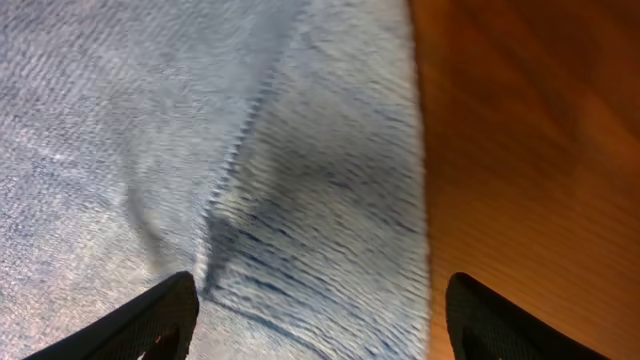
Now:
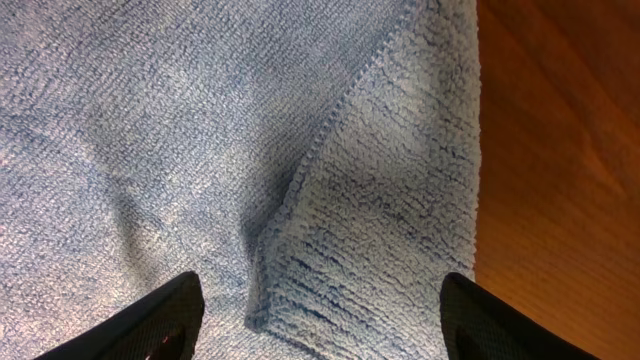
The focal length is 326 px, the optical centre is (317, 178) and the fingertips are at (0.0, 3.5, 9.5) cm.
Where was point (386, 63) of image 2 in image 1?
[308, 27]
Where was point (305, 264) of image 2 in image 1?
[254, 237]
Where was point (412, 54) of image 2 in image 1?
[331, 16]
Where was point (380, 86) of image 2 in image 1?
[306, 52]
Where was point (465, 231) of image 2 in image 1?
[409, 195]
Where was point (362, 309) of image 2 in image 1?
[316, 280]
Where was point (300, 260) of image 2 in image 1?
[248, 233]
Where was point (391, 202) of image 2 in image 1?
[334, 170]
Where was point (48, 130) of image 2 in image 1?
out of view
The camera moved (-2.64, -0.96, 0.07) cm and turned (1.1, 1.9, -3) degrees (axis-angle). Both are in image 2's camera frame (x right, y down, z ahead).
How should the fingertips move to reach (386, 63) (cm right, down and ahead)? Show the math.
In image 1: (308, 27)
Lens distortion: small
With the camera's turn undone = (308, 27) rotated by (-1.1, -1.9, 3) degrees = (305, 34)
Disparity in x = 305 − 386 = -81 px
Pixels from centre = 305 − 317 = -12 px
Depth = (focal length × move right − pixels from centre × move ahead) ÷ disparity = (326 × (-2.64) − (-12) × 0.07) ÷ (-81) = (-860.64 − (-0.84)) ÷ (-81) = -859.8 ÷ (-81) = 10.6 cm
Right of the camera = (x − centre x) × depth ÷ focal length = (386 − 317) × 10.6 ÷ 326 = 2.2 cm
Down from the camera = (y − centre y) × depth ÷ focal length = (63 − 178) × 10.6 ÷ 326 = -3.7 cm
Offset = (right, down, depth) − fingertips = (2.2, -3.7, 10.6) − (0.0, 3.5, 9.5) = (2.2, -7.2, 1.1) cm
Between the fingers? no
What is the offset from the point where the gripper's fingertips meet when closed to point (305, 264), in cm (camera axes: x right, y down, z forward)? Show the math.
In image 1: (254, 237)
Lens distortion: small
With the camera's turn undone = (254, 237) rotated by (-1.1, -1.9, 3) degrees = (239, 240)
Disparity in x = 239 − 305 = -66 px
Pixels from centre = 239 − 317 = -78 px
Depth = (focal length × move right − pixels from centre × move ahead) ÷ disparity = (326 × (-2.64) − (-78) × 0.07) ÷ (-66) = (-860.64 − (-5.46)) ÷ (-66) = -855.18 ÷ (-66) = 13.0 cm
Right of the camera = (x − centre x) × depth ÷ focal length = (305 − 317) × 13.0 ÷ 326 = -0.5 cm
Down from the camera = (y − centre y) × depth ÷ focal length = (264 − 178) × 13.0 ÷ 326 = 3.4 cm
Offset = (right, down, depth) − fingertips = (-0.5, 3.4, 13.0) − (0.0, 3.5, 9.5) = (-0.5, -0.1, 3.5) cm
Between the fingers? no
